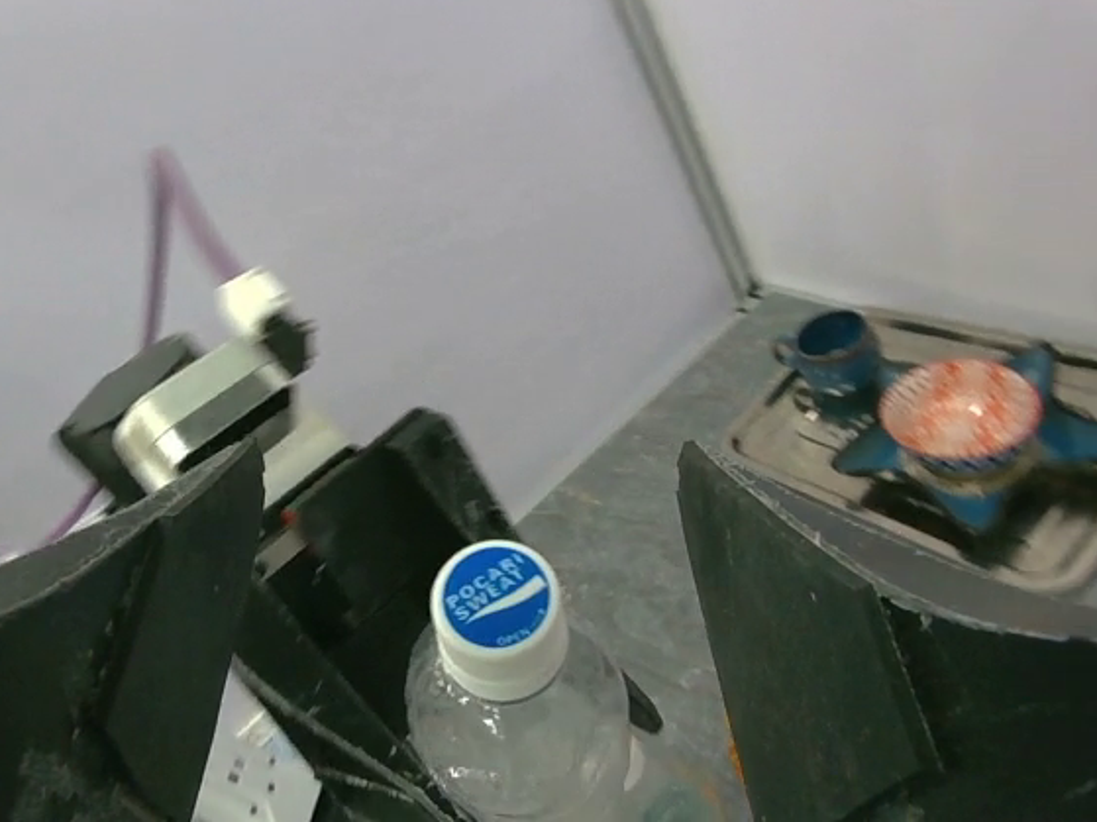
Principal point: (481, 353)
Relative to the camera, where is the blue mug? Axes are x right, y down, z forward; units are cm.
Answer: (38.2, -0.3, 82.4)
